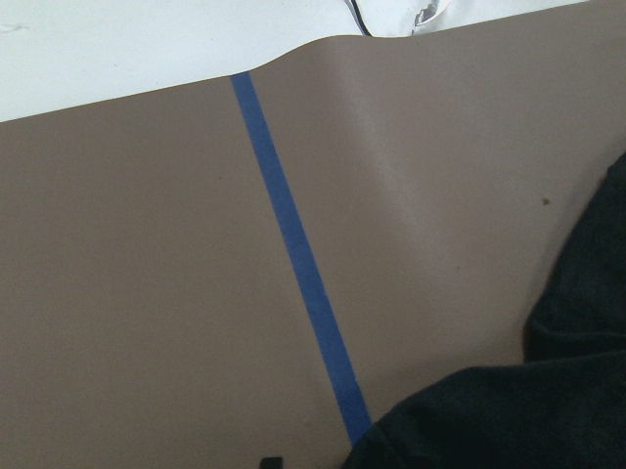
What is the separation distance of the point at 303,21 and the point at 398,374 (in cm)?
33.7

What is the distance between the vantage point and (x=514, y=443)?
160 mm

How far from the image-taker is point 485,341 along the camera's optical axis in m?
0.190

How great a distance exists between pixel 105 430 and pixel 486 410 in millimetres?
141

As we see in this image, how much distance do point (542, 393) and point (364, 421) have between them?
0.066m

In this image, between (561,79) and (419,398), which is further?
(561,79)

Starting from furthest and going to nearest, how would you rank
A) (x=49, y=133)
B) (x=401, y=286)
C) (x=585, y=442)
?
(x=49, y=133) > (x=401, y=286) > (x=585, y=442)

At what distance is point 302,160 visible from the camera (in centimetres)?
22.0

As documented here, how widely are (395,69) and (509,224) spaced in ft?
0.336

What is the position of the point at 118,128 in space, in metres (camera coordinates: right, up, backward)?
(-0.096, 0.053, -0.223)

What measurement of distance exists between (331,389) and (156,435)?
68mm

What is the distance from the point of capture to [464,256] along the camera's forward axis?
0.671 ft

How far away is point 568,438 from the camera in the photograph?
158 millimetres

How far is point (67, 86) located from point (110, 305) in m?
0.259

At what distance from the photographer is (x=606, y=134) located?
0.237 m

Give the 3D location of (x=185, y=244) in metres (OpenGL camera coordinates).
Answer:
(-0.056, -0.003, -0.200)

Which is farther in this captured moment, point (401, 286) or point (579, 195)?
point (579, 195)

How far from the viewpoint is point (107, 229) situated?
202 mm

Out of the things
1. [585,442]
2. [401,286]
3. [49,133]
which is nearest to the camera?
[585,442]

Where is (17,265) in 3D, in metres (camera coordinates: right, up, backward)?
(-0.126, -0.012, -0.193)

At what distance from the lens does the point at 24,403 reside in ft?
0.562

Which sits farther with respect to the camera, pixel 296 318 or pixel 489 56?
pixel 489 56

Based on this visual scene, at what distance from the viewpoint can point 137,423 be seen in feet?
0.559
